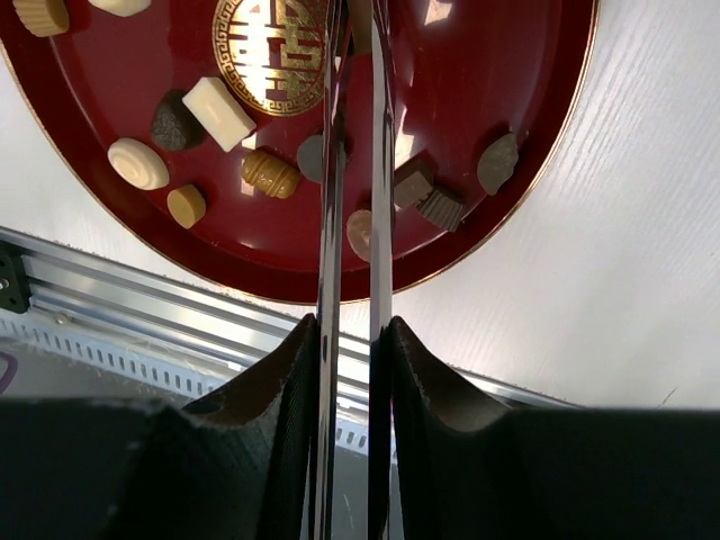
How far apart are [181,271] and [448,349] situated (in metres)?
0.208

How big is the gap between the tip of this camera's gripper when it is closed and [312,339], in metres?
0.029

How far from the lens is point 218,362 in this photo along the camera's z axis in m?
0.377

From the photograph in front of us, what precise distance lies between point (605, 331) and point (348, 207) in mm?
184

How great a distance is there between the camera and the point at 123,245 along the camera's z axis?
1.093 ft

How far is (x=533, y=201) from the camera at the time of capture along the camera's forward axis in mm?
248

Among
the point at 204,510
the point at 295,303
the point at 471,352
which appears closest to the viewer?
the point at 204,510

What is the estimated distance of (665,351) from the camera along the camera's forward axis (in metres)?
0.281

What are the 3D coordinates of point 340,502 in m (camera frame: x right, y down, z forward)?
(-0.022, 0.237, 0.446)

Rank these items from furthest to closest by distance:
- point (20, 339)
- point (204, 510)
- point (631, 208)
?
1. point (20, 339)
2. point (631, 208)
3. point (204, 510)

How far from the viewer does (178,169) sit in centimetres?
28.3

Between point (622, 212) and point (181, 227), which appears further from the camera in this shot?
point (181, 227)

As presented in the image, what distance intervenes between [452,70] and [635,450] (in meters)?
0.220

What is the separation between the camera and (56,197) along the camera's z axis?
1.057 feet

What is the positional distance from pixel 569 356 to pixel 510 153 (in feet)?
0.510

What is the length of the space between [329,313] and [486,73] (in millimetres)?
153

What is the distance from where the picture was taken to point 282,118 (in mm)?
250

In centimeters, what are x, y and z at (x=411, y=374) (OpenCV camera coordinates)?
(1.0, 2.2, 9.3)

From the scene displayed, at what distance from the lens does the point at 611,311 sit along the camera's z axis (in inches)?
10.81

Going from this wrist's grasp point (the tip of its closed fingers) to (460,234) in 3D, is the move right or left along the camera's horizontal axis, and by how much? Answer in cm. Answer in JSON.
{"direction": "right", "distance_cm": 5.9}

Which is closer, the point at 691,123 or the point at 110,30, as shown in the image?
the point at 691,123

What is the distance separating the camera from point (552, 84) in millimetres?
208

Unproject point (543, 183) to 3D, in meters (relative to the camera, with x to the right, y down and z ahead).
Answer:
(0.101, -0.047, 0.242)

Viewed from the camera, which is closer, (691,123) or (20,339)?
(691,123)

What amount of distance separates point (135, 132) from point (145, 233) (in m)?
0.064

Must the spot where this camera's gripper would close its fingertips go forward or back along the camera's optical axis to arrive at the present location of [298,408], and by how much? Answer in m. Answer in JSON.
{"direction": "back", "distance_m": 0.061}

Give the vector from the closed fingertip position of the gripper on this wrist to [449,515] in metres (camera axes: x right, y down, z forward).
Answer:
(0.015, 0.016, -0.089)
